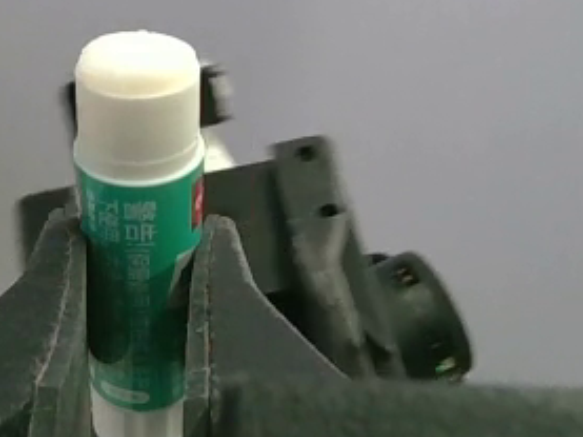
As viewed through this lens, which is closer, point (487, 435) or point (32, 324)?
point (487, 435)

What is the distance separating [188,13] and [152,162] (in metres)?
0.683

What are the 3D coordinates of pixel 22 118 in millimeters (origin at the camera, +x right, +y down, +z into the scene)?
(-272, -100, 803)

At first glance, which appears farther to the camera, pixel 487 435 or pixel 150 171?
pixel 150 171

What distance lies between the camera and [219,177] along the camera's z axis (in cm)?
28.6

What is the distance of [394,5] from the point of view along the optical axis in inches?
29.51

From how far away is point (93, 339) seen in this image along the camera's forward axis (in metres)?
0.089

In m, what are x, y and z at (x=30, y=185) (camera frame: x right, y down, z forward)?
(-0.265, -0.032, 0.817)

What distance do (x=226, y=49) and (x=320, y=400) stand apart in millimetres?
759

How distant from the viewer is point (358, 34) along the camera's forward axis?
758 millimetres

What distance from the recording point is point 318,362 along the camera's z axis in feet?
0.279

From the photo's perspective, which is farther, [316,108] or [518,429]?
[316,108]

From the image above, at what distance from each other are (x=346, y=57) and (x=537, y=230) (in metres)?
0.233

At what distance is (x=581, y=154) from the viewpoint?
0.765m

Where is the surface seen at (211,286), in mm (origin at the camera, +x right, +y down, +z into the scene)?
(-10, 9, 108)

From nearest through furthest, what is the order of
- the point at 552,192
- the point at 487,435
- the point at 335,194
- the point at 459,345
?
the point at 487,435, the point at 335,194, the point at 459,345, the point at 552,192

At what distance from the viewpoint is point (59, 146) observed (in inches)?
31.71

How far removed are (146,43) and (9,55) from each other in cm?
74.0

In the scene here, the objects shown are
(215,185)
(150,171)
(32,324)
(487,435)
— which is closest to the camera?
(487,435)

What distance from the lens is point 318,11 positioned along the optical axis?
2.481 feet

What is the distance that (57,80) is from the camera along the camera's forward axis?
79.2 centimetres

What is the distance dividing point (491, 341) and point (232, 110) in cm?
32.3

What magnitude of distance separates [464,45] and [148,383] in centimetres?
67.2
